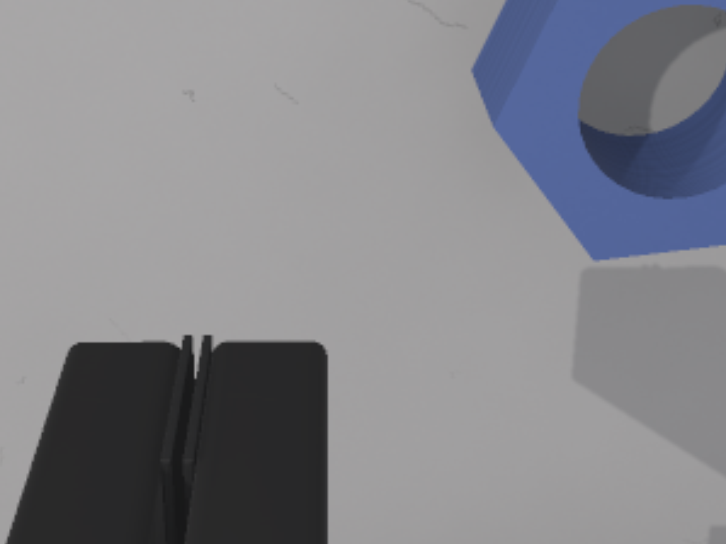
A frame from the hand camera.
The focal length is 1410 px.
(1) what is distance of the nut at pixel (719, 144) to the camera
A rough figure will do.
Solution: 18 centimeters.
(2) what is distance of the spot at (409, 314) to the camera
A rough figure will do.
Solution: 20 centimeters.
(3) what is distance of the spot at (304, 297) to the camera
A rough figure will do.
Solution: 20 centimeters.
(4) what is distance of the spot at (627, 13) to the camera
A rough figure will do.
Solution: 16 centimeters.
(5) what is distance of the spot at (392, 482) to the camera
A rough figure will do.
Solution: 21 centimeters.
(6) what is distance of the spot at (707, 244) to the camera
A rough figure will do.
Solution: 17 centimeters.
